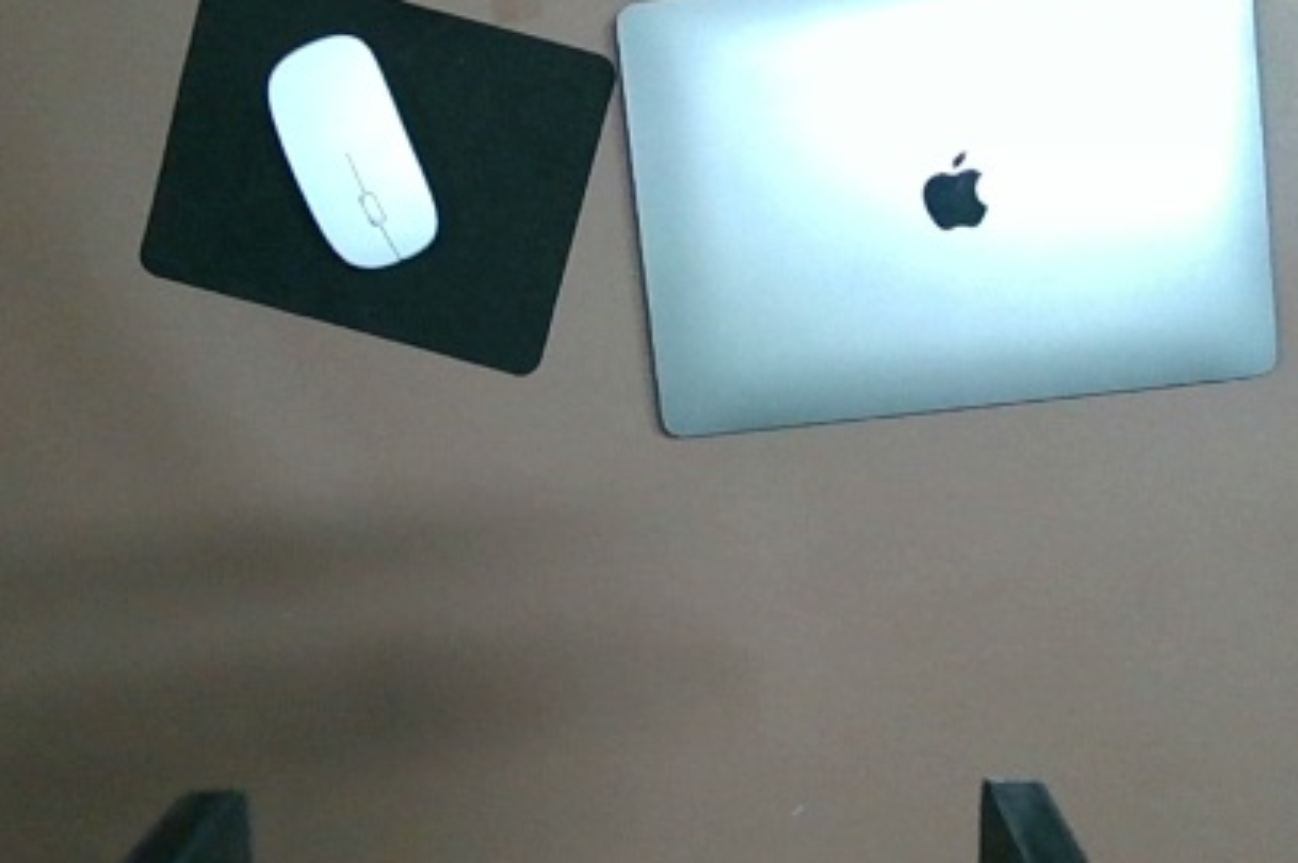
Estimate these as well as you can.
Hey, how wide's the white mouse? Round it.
It's about 2 inches across.
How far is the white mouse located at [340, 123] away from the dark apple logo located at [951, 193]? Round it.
Approximately 12 inches.
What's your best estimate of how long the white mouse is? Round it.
Approximately 4 inches.
